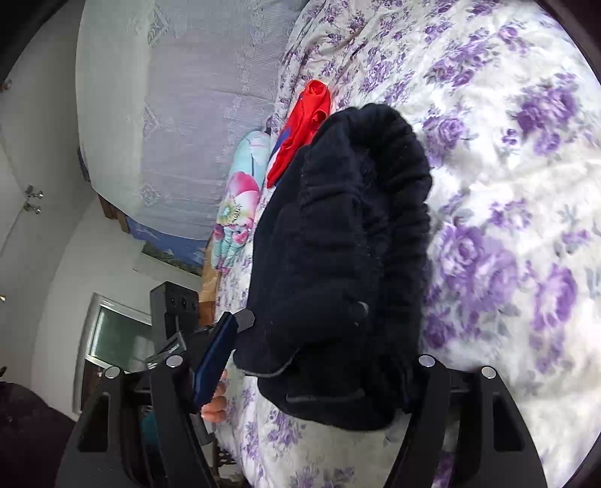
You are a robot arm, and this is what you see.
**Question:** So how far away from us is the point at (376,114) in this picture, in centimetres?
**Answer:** 10.3 cm or so.

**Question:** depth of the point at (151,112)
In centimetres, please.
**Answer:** It's about 64.1 cm away.

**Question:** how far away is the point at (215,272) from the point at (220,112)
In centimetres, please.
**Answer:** Estimated: 66.7 cm.

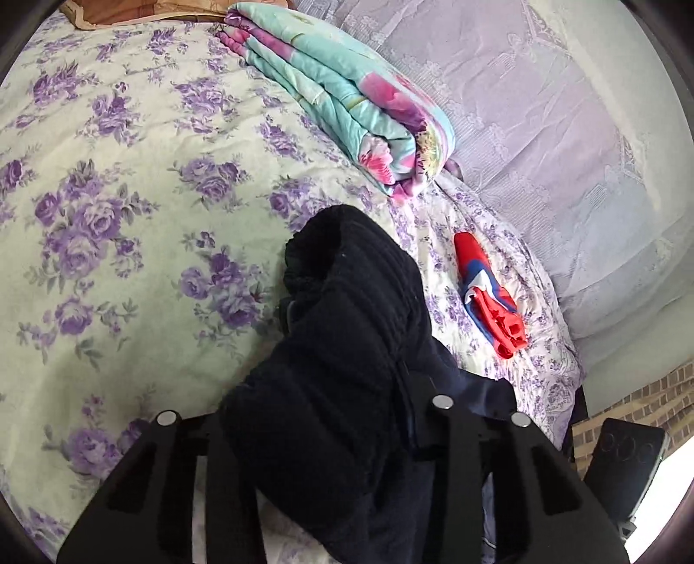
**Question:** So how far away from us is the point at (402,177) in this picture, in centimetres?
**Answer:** 32.3 cm or so.

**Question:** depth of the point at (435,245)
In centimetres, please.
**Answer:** It's about 40.4 cm away.

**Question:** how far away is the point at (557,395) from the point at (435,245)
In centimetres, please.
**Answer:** Estimated: 75.6 cm.

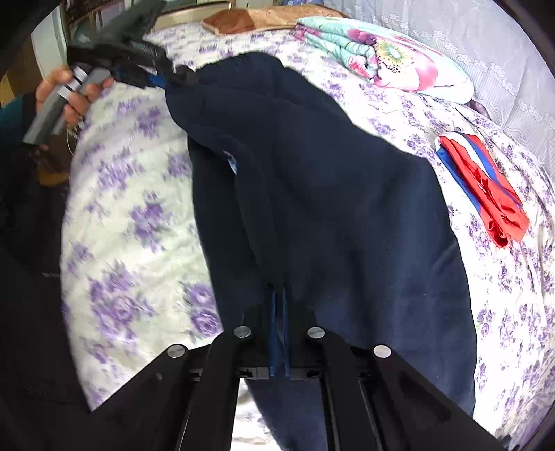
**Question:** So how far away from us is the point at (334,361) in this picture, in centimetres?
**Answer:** 5.8 cm or so.

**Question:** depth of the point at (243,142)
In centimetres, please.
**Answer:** It's about 17.6 cm away.

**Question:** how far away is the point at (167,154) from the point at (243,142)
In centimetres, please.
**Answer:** Estimated: 7.6 cm.

